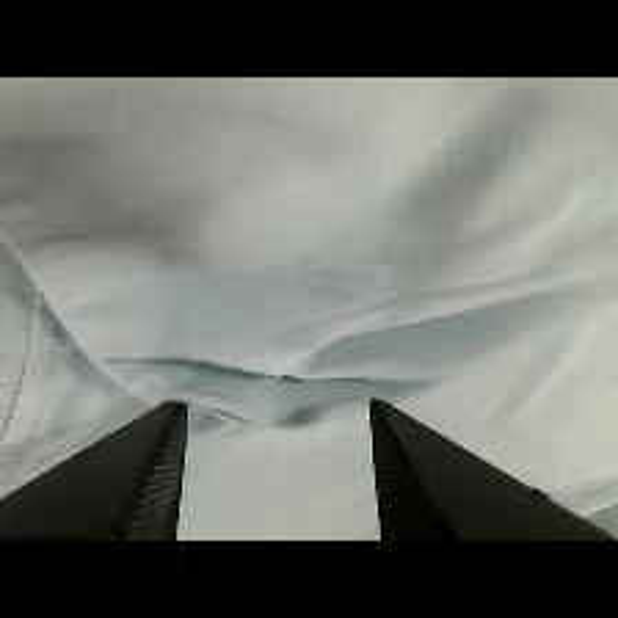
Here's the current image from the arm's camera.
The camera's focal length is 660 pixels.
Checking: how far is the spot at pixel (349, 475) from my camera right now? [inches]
About 11.2 inches.

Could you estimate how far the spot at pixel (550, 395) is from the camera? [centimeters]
About 30.8 centimeters.

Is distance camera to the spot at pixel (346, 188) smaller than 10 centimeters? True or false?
False.

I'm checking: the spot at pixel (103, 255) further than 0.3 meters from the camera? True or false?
False.

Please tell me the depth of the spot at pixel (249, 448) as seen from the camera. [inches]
About 9.6 inches.

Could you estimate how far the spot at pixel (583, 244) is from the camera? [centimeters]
About 24.5 centimeters.

